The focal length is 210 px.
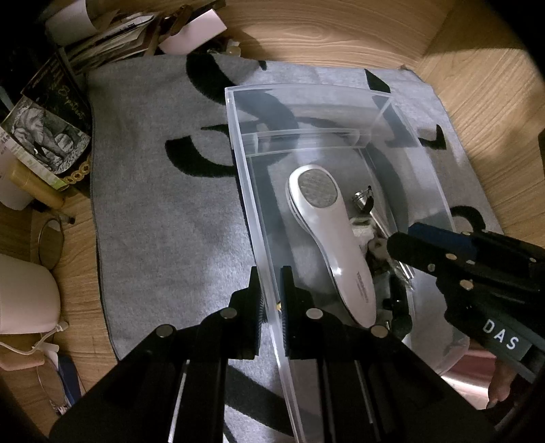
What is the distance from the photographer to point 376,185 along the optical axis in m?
0.209

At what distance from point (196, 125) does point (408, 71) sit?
460 mm

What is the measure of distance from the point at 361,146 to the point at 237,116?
0.148 meters

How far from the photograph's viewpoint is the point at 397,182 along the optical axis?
0.607 feet

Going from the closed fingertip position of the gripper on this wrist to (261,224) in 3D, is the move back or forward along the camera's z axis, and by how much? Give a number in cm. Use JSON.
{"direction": "forward", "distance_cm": 5.4}

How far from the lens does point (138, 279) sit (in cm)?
15.5

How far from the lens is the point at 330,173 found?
206 millimetres

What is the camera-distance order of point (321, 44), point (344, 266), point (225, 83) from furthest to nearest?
point (321, 44) > point (225, 83) > point (344, 266)

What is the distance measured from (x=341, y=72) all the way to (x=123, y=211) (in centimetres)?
33.9

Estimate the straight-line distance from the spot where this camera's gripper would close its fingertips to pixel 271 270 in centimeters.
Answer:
4.1

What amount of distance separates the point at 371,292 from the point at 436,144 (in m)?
0.286

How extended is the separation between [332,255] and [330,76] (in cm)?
25.9

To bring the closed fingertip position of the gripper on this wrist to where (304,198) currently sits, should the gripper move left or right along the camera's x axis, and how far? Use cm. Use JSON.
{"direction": "right", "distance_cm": 2.4}

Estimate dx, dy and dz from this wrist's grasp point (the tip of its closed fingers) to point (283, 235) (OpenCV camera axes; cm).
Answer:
(1.0, -2.1, 5.2)

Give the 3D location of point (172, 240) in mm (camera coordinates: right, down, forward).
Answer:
(-89, 17, 169)

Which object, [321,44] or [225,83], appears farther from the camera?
[321,44]

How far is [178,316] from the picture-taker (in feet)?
0.495

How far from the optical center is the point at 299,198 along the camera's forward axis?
0.508ft

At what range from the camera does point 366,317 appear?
14.7 centimetres

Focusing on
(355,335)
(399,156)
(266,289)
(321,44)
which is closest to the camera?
(355,335)

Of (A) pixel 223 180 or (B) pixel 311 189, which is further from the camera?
(A) pixel 223 180

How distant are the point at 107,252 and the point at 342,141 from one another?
27.7cm

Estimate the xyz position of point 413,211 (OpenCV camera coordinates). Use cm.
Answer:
(13.5, -0.9, 16.9)

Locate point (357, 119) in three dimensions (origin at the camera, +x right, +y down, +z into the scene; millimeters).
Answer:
(87, -105, 185)

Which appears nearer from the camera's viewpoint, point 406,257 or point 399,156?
point 406,257

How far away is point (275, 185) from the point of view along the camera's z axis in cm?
19.5

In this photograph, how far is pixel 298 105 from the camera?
0.527 feet
